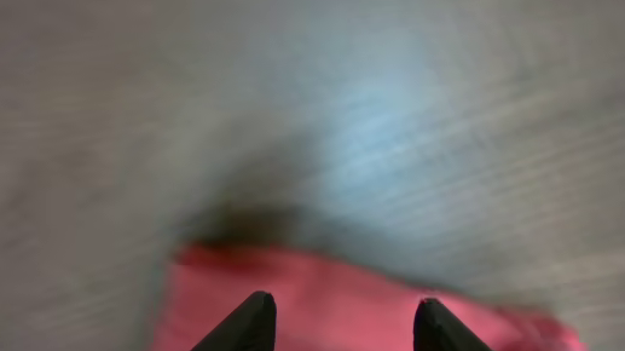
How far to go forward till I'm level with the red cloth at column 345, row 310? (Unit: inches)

4.1 inches

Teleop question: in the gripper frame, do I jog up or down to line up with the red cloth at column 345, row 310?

down

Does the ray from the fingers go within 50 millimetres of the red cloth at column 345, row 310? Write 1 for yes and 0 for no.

0

